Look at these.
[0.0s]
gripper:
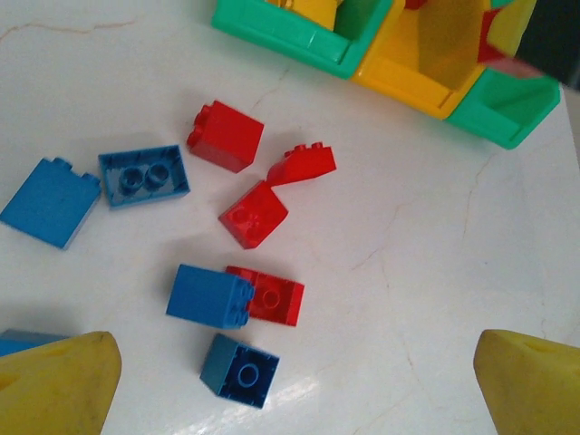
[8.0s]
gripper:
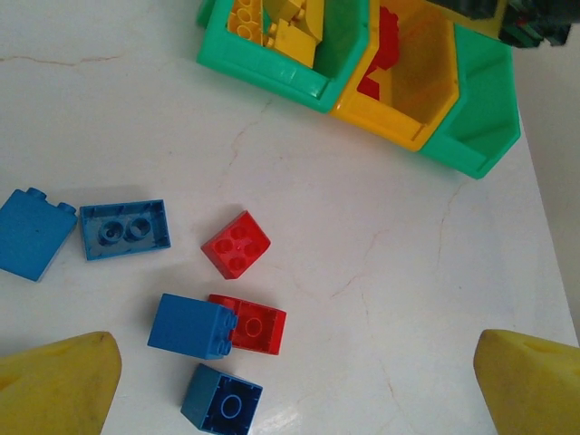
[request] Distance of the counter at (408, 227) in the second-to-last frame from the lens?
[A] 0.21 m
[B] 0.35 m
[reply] [B]
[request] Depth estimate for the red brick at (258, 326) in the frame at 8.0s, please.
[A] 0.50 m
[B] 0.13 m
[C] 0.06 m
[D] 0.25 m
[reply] [D]
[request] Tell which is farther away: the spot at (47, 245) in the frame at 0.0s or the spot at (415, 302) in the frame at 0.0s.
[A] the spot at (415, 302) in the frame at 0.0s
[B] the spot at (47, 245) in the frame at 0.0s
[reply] [A]
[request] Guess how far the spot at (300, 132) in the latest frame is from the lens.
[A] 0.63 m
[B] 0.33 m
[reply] [B]
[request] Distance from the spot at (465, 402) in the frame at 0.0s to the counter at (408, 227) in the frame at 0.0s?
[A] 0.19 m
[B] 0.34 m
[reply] [A]
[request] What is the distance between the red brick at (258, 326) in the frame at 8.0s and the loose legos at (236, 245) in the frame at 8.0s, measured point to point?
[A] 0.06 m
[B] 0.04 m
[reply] [A]
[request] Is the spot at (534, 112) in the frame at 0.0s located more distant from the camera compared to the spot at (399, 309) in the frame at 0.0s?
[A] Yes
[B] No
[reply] [A]
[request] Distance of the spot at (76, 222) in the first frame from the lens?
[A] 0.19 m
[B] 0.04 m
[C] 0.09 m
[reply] [A]
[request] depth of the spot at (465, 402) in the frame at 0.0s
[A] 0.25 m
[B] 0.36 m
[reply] [B]
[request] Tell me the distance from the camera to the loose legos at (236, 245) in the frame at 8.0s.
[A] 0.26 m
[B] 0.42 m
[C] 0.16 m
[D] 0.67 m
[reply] [A]
